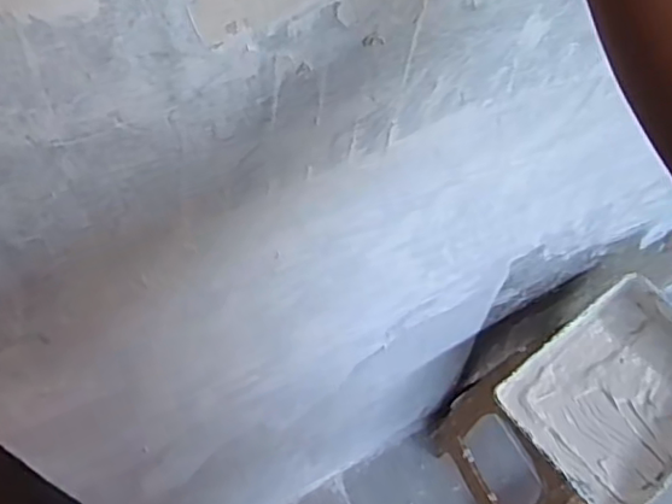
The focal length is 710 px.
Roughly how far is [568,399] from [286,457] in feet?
1.668

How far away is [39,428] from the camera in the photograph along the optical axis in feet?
2.348

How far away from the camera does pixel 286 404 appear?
1006mm

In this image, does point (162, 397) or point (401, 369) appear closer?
point (162, 397)

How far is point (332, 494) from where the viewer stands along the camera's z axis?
4.846 feet

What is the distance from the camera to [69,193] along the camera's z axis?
0.466 m

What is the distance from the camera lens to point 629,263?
123.0 centimetres

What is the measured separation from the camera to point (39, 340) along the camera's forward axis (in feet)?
1.918

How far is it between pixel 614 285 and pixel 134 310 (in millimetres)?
924

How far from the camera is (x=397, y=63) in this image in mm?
524

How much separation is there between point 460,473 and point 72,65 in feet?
4.186

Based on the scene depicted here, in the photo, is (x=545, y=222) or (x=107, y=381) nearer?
(x=107, y=381)

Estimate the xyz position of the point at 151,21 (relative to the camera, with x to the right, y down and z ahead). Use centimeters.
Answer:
(-10.2, -12.8, 39.1)

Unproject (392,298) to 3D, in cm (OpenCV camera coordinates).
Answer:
(7.3, 6.0, 91.0)

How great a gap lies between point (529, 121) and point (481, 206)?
14.7cm

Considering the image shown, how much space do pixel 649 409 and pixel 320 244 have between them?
0.727 metres

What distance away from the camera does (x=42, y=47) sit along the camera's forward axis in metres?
0.370

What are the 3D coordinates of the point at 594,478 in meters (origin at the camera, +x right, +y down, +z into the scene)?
(0.393, 0.344, 1.073)

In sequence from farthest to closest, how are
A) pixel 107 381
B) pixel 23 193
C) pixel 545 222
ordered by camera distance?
1. pixel 545 222
2. pixel 107 381
3. pixel 23 193

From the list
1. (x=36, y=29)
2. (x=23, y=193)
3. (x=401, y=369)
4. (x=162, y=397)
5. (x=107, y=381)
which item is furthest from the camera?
(x=401, y=369)

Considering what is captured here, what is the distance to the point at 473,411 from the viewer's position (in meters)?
1.398

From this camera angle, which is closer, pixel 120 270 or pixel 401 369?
pixel 120 270

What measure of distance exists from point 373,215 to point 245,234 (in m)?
0.146
